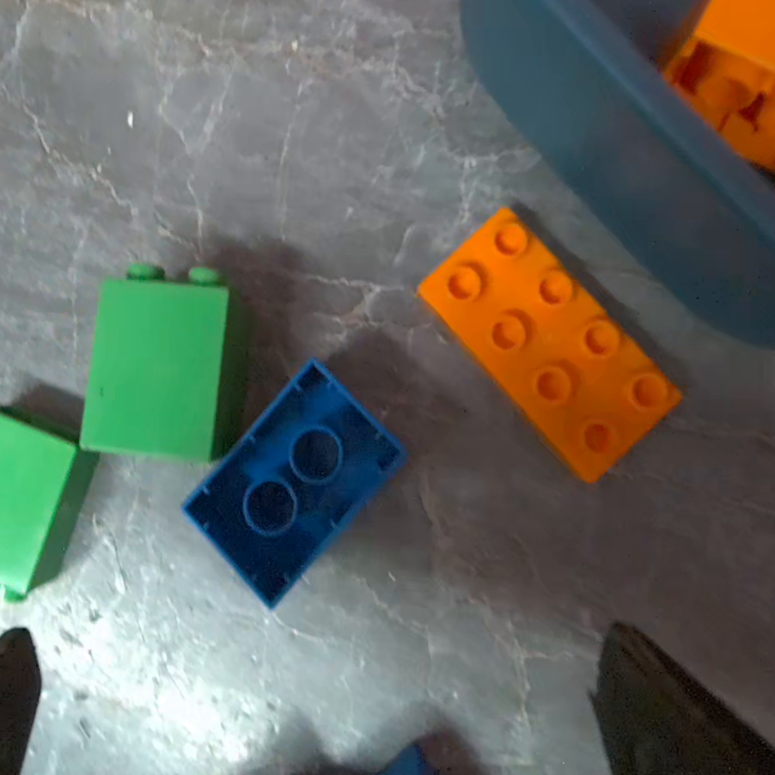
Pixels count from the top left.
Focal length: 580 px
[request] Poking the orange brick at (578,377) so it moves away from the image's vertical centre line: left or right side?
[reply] left
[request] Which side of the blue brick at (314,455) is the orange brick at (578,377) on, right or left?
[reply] right
